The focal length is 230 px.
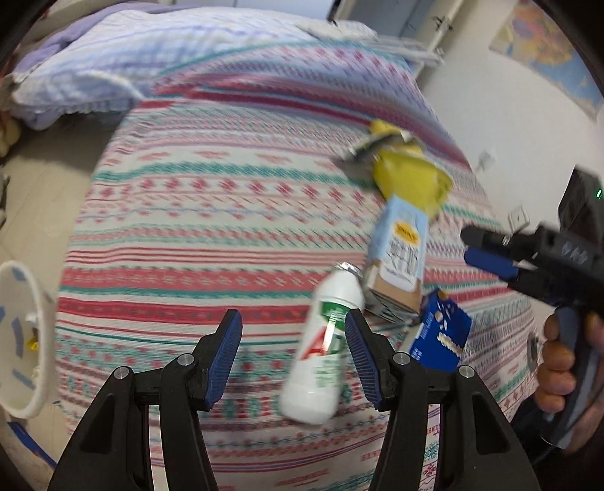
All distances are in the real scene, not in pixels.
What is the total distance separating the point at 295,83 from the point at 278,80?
1.01 inches

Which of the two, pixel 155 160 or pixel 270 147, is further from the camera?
pixel 270 147

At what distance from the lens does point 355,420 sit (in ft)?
0.503

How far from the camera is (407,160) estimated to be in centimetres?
23.7

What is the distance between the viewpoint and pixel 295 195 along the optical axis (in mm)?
247

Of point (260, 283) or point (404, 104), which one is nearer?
point (260, 283)

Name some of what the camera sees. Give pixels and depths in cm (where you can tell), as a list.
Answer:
- white bin (23, 340)
- blue checked quilt (113, 68)
- dark blue box (440, 336): 18.0 cm
- white bottle (325, 351): 14.1 cm
- light blue carton (402, 246): 20.3 cm
- patterned bedspread (196, 212): 20.6 cm

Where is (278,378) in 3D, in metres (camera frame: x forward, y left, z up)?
(0.160, 0.013, -0.095)

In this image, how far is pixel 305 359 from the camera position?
0.139 metres

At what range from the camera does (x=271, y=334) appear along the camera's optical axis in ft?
0.573

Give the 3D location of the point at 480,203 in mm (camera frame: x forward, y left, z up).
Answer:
(412, -441, 124)

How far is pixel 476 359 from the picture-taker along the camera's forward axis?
0.698 ft

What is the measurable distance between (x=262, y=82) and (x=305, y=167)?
16.8cm

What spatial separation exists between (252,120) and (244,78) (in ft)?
0.270

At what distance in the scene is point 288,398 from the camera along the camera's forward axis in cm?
12.8

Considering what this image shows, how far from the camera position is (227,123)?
27.8 cm

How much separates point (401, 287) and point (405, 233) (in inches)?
2.36

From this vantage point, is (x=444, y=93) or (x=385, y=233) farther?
(x=444, y=93)
